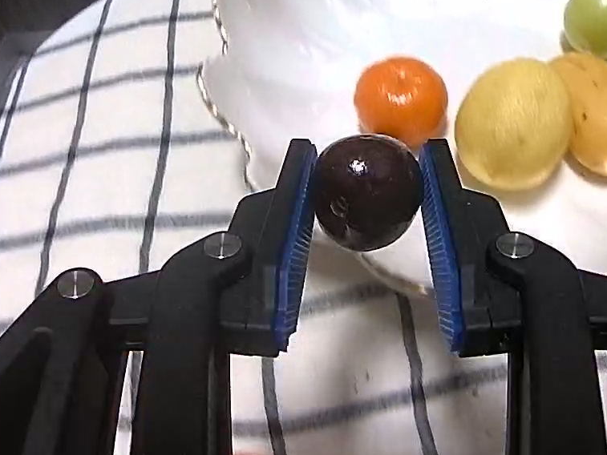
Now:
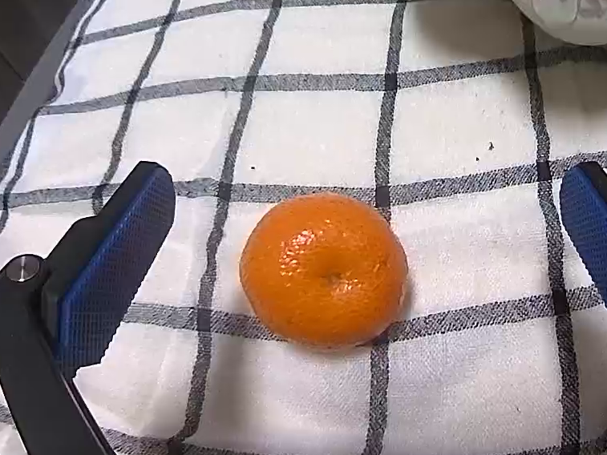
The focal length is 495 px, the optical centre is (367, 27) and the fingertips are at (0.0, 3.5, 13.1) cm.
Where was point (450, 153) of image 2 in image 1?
[330, 383]
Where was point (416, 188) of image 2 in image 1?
[303, 420]
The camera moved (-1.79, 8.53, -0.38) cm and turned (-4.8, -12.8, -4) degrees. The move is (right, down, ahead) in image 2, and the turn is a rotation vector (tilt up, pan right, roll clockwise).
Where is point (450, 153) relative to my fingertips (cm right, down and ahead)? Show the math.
Match in image 1: (330, 383)
Lens distortion: too large to triangulate
Estimated depth ≈ 17.8 cm
Right of the camera ≈ 3.1 cm
Down from the camera ≈ 4.7 cm
From the fingertips = (right, down, depth) - fingertips = (3.1, 4.7, 17.8) - (0.0, 3.5, 13.1) = (3.1, 1.2, 4.7) cm
Between the fingers? no
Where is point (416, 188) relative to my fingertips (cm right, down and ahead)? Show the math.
Match in image 1: (303, 420)
Lens distortion: too large to triangulate
Estimated depth ≈ 17.0 cm
Right of the camera ≈ 1.8 cm
Down from the camera ≈ 5.8 cm
From the fingertips = (right, down, depth) - fingertips = (1.8, 5.8, 17.0) - (0.0, 3.5, 13.1) = (1.8, 2.3, 3.9) cm
Between the fingers? no
